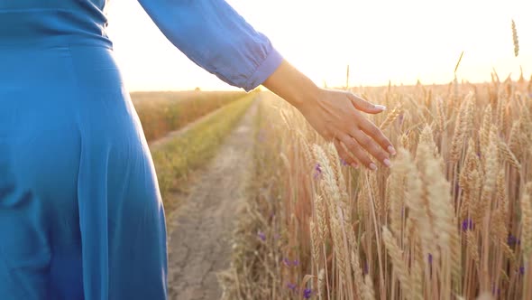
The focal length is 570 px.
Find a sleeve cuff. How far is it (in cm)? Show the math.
Position in the image: (264, 70)
Edges: (245, 90), (279, 52)
Size in the image = sqrt((279 - 245)^2 + (90 - 52)^2) = 51 px
Actual size: about 8.3 cm
Depth = focal length * actual size / size in the image = 570 * 8.3 / 51 = 92.8 cm
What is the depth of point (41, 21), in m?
0.823
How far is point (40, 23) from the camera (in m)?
0.823
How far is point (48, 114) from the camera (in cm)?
79.7
